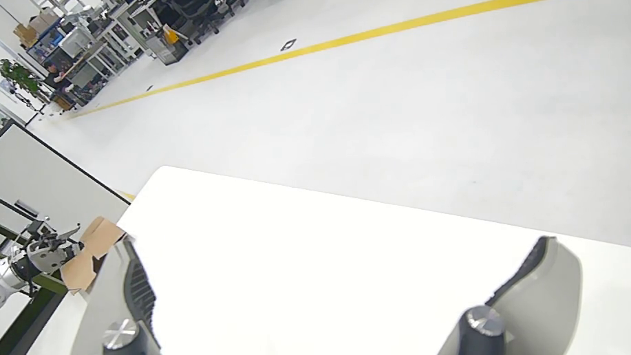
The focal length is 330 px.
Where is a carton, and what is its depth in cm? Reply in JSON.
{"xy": [93, 237], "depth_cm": 71.2}
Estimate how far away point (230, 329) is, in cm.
39.1
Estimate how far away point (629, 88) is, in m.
0.93
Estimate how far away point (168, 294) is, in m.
0.49
